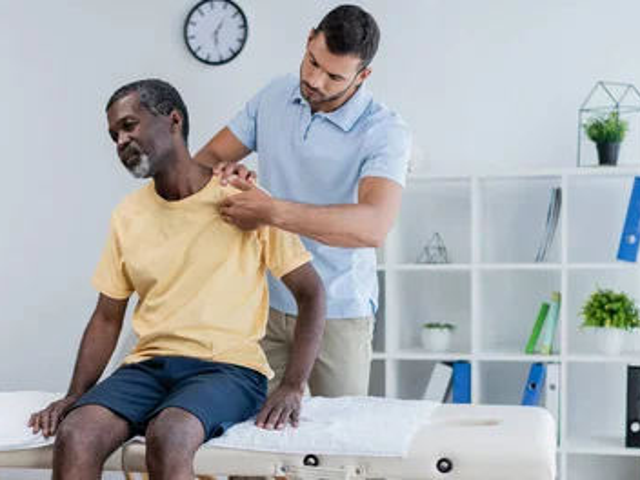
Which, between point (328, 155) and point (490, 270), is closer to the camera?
point (328, 155)

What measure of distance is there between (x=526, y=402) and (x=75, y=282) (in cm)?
156

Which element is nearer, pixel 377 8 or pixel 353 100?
pixel 353 100

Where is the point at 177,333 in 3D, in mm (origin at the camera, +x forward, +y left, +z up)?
(2163, 262, -172)

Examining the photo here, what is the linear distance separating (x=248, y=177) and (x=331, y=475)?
581 mm

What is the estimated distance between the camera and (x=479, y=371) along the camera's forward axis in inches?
138

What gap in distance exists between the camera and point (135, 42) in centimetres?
390

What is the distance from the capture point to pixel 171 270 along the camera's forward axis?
86.6 inches

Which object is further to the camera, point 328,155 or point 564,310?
point 564,310

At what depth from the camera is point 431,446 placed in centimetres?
195

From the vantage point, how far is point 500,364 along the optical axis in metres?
3.69

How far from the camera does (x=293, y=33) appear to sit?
3.77m

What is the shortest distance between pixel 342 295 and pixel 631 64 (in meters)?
1.60

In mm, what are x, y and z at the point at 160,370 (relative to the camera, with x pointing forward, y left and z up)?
(2149, 291, -237)

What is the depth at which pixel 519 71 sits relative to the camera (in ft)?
11.8

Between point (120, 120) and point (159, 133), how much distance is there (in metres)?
0.07

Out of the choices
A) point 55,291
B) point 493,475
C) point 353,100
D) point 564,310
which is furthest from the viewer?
point 55,291

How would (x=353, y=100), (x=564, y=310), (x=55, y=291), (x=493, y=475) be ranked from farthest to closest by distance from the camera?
(x=55, y=291)
(x=564, y=310)
(x=353, y=100)
(x=493, y=475)

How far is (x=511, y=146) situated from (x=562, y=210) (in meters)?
0.34

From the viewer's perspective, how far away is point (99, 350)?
88.6 inches

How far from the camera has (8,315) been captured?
159 inches

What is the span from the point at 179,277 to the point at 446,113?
167 centimetres

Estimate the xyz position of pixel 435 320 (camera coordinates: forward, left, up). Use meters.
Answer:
(3.71, -0.36, -0.26)
